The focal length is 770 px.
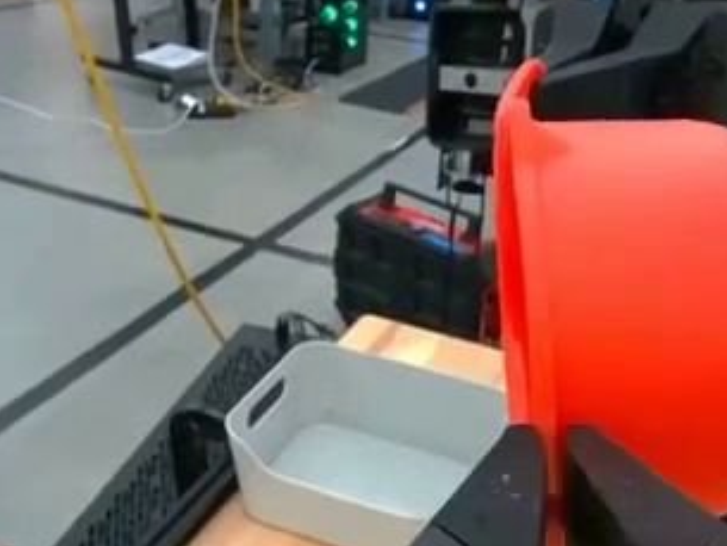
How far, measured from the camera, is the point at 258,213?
10.287 ft

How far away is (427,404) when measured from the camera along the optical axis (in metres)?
0.610

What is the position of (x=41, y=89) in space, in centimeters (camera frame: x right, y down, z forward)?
(-162.4, -92.7, 432.8)

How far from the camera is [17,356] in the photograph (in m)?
2.253

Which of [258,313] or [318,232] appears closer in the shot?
[258,313]

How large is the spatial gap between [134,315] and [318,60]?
9.495ft

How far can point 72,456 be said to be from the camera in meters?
1.889

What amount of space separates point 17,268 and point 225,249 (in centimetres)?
65.4

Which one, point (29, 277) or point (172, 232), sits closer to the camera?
point (29, 277)

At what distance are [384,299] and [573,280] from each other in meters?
2.094

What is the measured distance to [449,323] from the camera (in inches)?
81.88

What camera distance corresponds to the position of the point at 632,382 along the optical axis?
0.108 m

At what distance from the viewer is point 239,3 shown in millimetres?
4700

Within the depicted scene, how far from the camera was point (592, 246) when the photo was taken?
114 mm

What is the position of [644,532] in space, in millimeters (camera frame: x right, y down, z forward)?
(27, 25, 68)

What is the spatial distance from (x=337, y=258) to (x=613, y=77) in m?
2.069

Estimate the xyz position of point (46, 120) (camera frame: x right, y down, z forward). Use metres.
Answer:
(-1.459, -0.700, 3.931)

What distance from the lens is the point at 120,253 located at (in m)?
2.795

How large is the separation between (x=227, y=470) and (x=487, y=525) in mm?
544

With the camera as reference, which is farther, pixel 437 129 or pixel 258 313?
pixel 258 313

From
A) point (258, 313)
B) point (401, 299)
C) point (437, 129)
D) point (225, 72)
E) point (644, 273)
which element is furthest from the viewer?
point (225, 72)

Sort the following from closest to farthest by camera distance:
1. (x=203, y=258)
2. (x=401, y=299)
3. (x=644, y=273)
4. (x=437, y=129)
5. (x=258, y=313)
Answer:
(x=644, y=273) → (x=437, y=129) → (x=401, y=299) → (x=258, y=313) → (x=203, y=258)

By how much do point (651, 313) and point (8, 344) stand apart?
2439 millimetres
